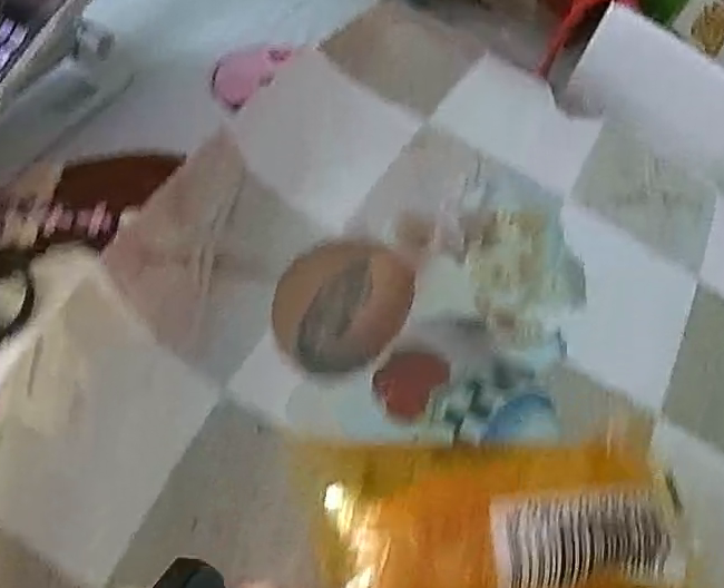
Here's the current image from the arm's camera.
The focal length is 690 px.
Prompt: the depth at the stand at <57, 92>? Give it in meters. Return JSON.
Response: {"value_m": 0.230}

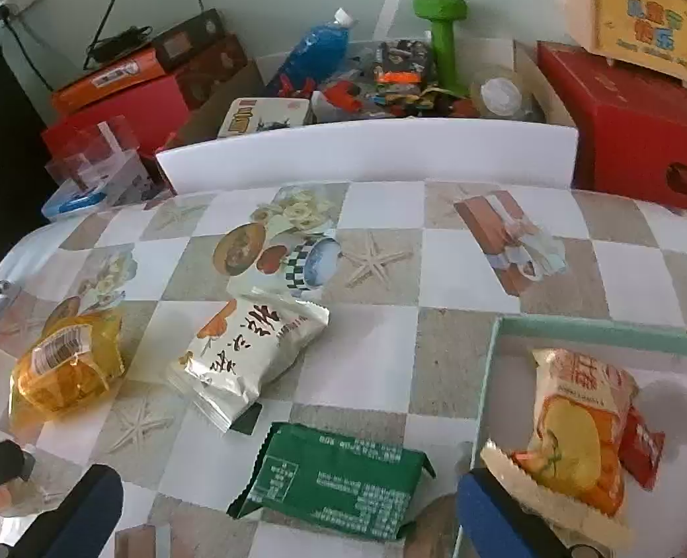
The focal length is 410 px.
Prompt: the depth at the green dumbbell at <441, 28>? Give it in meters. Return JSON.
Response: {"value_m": 0.454}

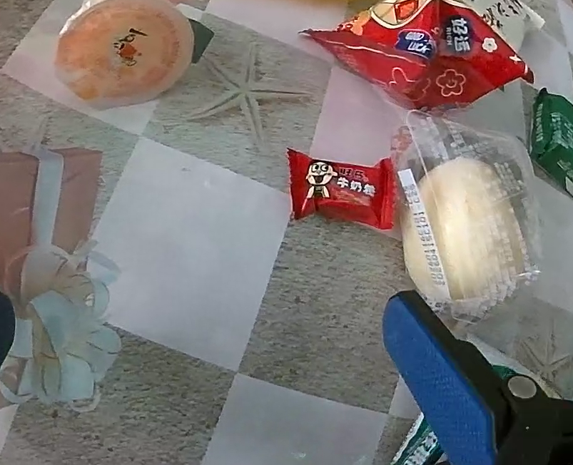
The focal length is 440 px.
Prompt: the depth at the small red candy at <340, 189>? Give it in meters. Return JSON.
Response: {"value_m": 0.147}

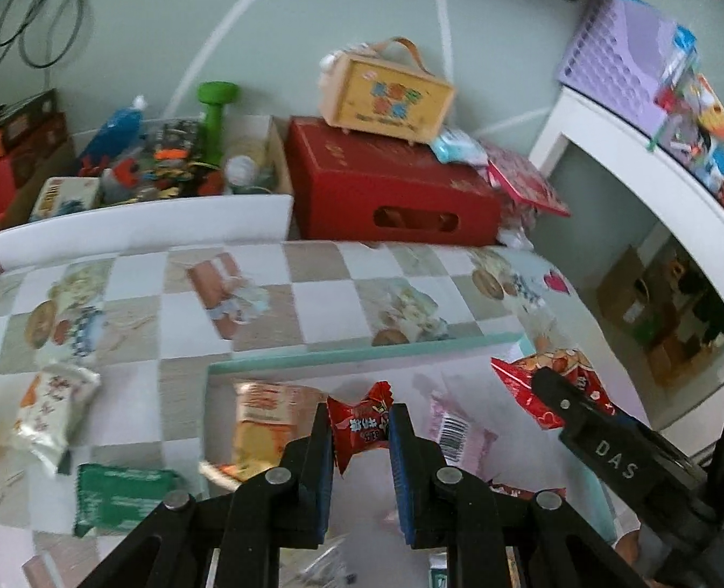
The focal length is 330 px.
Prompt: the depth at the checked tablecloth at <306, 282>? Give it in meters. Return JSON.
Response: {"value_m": 0.305}

